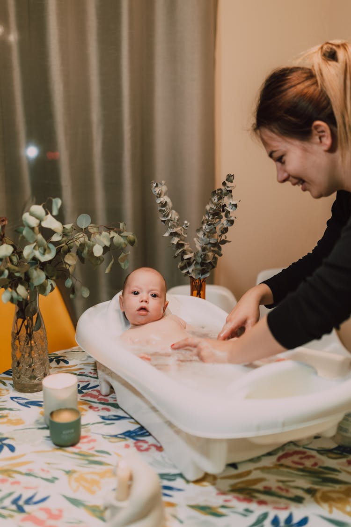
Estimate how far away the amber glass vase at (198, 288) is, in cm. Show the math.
Opposite edges: (190, 277), (205, 299)
True size ≈ 8.5 cm
Size in pixels = √((205 − 190)² + (299 − 277)²) = 27 px
Focal length ≈ 490 px
Distance from the camera = focal length × true size / size in pixels = 490 × 8.5 / 27 = 154.3 cm
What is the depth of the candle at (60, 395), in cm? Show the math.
Opposite edges: (48, 375), (48, 425)
True size ≈ 10.7 cm
Size in pixels = 425 − 375 = 50 px
Distance from the camera = focal length × true size / size in pixels = 490 × 10.7 / 50 = 104.9 cm
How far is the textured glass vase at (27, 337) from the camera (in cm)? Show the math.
Opposite edges: (32, 293), (40, 391)
True size ≈ 24.8 cm
Size in pixels = √((40 − 32)² + (391 − 293)²) = 98 px
Distance from the camera = focal length × true size / size in pixels = 490 × 24.8 / 98 = 124.0 cm
